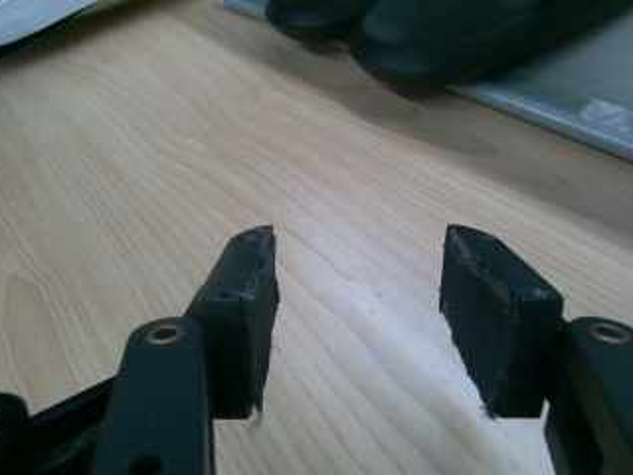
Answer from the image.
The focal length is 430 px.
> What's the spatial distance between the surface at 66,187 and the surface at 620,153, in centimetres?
31.1 cm
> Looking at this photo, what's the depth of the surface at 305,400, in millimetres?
160 mm
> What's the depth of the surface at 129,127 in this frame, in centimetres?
30.4 cm
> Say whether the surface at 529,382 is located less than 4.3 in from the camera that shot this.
yes
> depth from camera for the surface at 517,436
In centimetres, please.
13.5 cm
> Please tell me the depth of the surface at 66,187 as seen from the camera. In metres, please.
0.282 m
